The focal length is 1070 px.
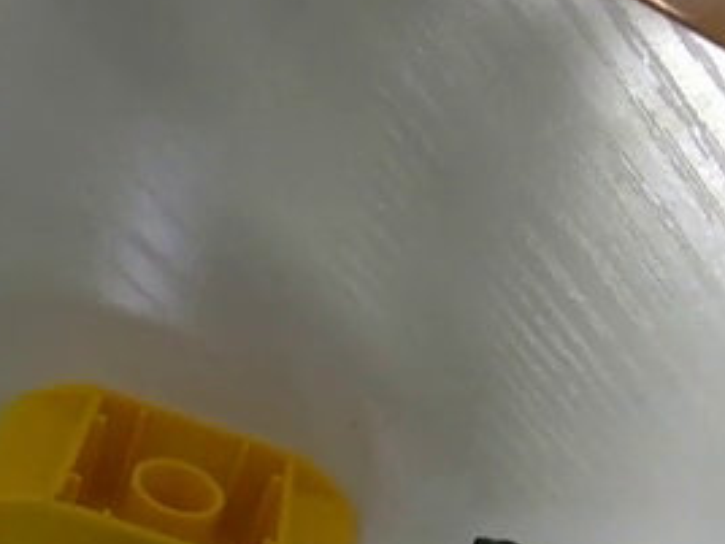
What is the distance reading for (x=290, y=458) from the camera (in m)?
0.155

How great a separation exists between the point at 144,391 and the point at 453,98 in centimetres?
5.9

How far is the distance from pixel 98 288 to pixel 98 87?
2.8 centimetres

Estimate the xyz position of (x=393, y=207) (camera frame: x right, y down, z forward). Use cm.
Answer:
(0.4, -0.8, 14.3)

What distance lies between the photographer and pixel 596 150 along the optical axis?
14.0 cm

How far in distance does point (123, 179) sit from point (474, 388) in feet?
0.185

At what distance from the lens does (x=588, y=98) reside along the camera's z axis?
0.454ft

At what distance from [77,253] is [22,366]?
0.020 m

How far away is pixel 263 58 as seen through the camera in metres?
0.136

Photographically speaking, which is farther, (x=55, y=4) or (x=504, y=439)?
(x=504, y=439)

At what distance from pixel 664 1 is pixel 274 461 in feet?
0.267

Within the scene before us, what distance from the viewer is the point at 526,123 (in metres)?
0.139

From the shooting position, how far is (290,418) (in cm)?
15.4

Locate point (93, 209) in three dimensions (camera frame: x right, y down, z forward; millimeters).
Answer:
(-36, -8, 142)

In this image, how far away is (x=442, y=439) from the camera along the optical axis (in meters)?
0.155

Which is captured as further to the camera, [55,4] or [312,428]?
[312,428]

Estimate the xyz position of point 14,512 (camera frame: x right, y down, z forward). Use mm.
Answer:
(-44, 30, 127)

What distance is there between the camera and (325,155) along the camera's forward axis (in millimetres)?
140

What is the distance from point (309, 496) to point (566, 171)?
2.23 inches

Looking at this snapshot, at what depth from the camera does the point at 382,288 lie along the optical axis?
147mm
